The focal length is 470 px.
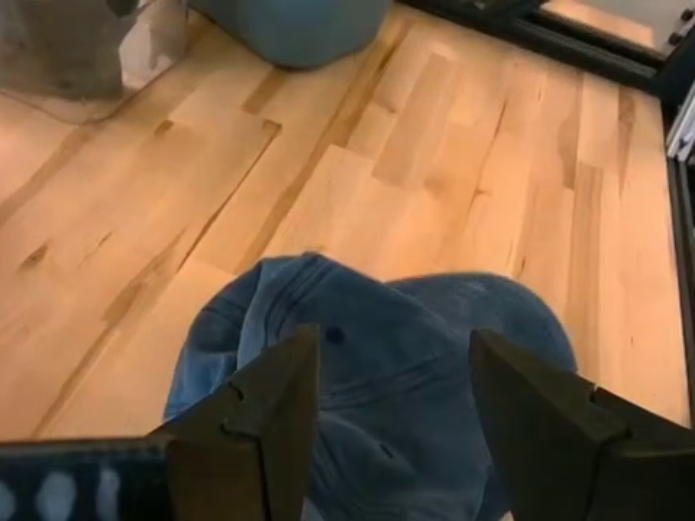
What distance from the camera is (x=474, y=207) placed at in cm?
39.4

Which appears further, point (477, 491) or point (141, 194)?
point (141, 194)

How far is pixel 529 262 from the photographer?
369mm

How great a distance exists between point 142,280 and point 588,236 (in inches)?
13.93

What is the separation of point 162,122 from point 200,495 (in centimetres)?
39.8

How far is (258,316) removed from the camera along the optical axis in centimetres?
24.4

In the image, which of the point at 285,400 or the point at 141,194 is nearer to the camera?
the point at 285,400

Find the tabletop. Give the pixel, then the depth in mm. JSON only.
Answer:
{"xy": [469, 159], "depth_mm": 427}

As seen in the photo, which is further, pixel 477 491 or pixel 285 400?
pixel 477 491

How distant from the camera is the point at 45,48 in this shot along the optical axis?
363mm

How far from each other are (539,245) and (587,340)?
3.40 inches

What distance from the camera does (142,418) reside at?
260 mm

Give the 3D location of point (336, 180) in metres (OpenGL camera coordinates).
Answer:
(-0.009, 0.066, -0.386)

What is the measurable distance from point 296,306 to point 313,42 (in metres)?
0.286

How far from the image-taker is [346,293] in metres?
0.258

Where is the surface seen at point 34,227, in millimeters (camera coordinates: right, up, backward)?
(-210, 22, -316)

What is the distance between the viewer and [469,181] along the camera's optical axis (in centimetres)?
41.0

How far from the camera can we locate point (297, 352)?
0.088 metres
